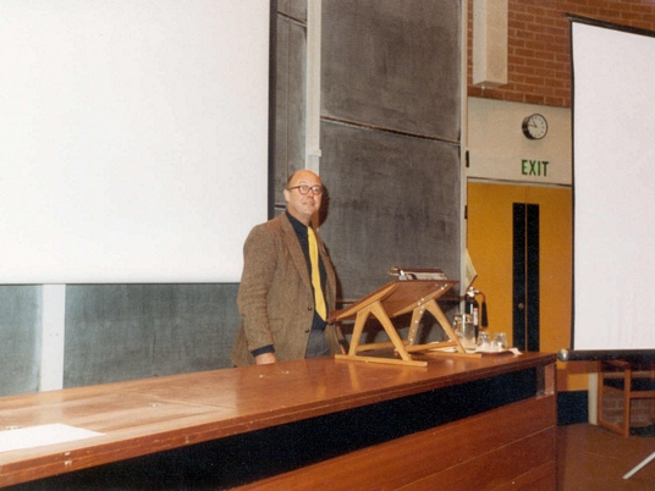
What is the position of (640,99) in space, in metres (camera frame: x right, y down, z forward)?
(1.37, -0.64, 2.94)

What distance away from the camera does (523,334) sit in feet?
19.3

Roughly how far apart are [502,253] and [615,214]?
2962 mm

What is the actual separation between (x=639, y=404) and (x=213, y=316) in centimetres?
425

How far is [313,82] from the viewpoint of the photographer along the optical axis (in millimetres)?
3633

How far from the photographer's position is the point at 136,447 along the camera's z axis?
1155mm

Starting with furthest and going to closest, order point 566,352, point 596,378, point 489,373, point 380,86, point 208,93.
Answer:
point 596,378, point 380,86, point 208,93, point 566,352, point 489,373

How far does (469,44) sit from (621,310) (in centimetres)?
329

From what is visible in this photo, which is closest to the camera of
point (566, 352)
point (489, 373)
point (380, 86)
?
point (489, 373)

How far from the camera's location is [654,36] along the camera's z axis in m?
2.97

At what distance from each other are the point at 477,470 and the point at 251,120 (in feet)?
6.43

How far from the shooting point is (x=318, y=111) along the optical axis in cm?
363

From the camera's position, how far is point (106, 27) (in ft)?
9.08

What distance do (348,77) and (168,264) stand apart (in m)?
1.57

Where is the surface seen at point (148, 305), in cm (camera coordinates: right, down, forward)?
(-78, 26, 295)

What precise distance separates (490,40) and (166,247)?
3.62 metres

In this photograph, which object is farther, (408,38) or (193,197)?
(408,38)

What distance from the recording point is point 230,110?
10.6ft

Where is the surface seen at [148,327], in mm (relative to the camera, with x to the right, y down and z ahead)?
(-782, 360, 2945)

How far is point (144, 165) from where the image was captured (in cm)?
289

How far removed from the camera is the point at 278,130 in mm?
3506

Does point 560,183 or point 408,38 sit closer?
point 408,38
